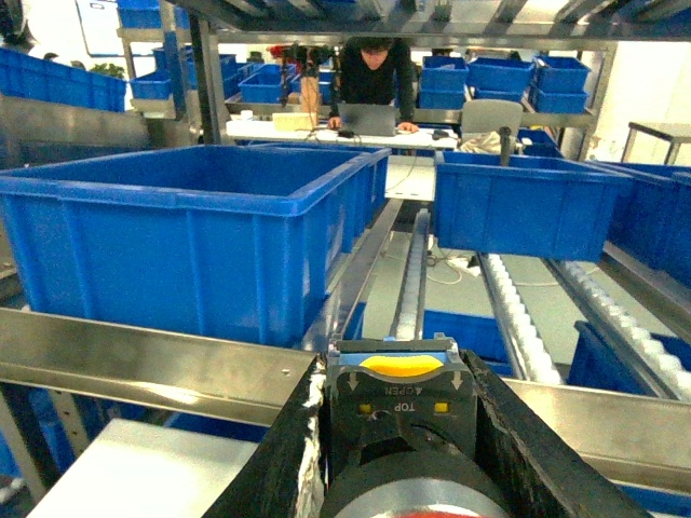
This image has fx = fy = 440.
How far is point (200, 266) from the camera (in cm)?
42.4
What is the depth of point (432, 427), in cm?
7.6
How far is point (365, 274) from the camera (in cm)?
66.7
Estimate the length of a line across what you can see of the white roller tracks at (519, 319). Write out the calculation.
Real size ≈ 5.7 cm
Opposite edges: (500, 329), (530, 314)
Size in pixels = √((530 − 500)² + (329 − 314)²) = 34 px
